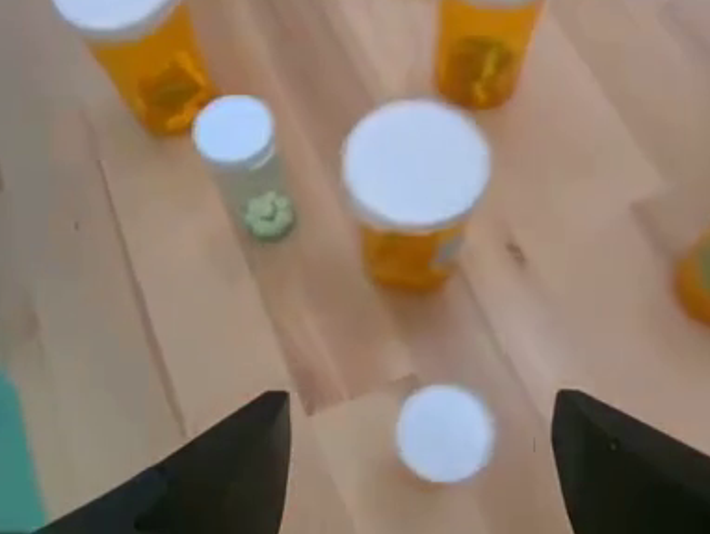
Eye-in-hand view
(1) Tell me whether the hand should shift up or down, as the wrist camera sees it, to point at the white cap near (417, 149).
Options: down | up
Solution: up
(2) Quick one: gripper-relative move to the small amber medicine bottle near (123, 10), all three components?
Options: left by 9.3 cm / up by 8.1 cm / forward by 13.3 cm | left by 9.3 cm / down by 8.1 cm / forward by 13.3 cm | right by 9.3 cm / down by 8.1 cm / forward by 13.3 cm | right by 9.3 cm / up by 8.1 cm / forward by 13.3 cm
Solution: left by 9.3 cm / up by 8.1 cm / forward by 13.3 cm
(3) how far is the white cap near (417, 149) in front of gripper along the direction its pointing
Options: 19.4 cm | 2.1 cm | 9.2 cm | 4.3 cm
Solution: 9.2 cm
